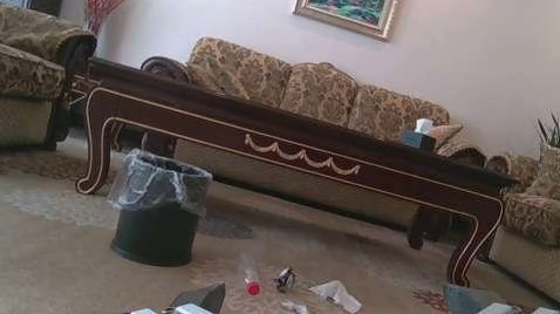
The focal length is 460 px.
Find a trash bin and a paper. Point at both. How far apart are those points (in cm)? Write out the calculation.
Trash bin: pixel (158, 192), depth: about 118.5 cm
Paper: pixel (335, 292), depth: about 133.4 cm
Difference in the image plane: about 54.9 cm
Depth difference = 133.4 - 118.5 = 14.9 cm
Total distance = sqrt(difference in the image plane^2 + depth difference^2) = sqrt(54.9^2 + 14.9^2) = 56.9 cm
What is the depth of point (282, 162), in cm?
172.6
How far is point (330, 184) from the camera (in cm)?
286.8
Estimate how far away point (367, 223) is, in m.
2.946
